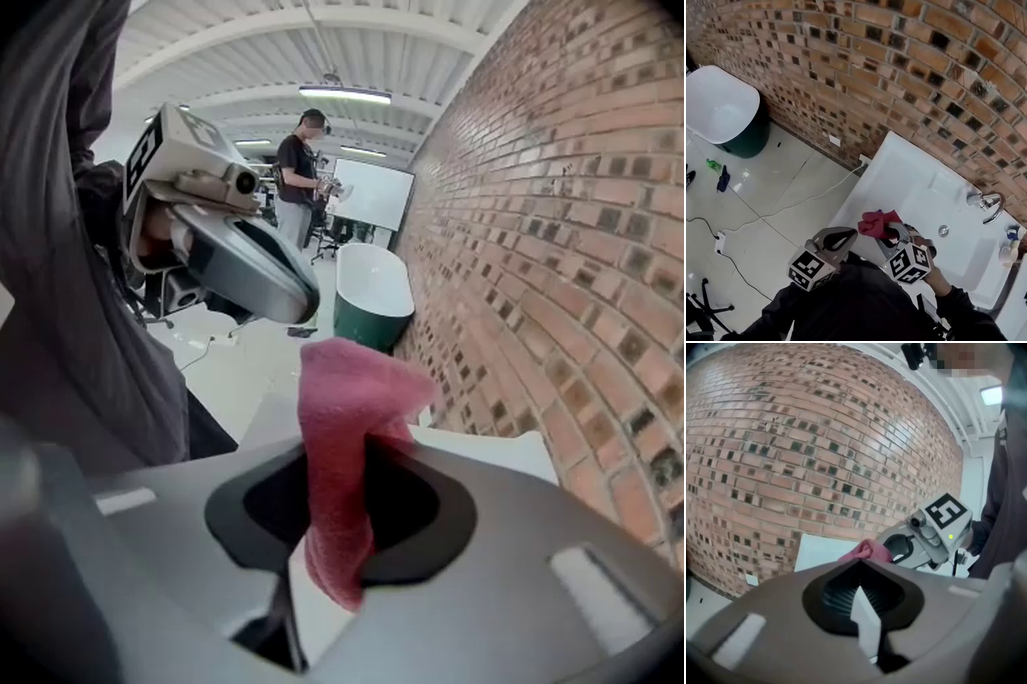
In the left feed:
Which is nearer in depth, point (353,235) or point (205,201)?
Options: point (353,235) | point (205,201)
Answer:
point (205,201)
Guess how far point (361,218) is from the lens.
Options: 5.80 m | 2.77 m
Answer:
2.77 m
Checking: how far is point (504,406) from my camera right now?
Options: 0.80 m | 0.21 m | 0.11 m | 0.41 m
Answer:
0.41 m
